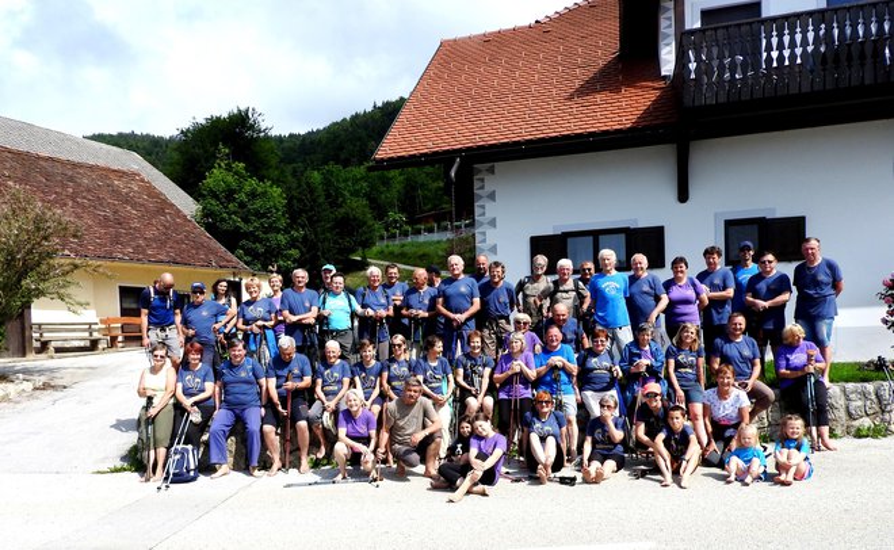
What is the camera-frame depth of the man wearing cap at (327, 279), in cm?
946.9
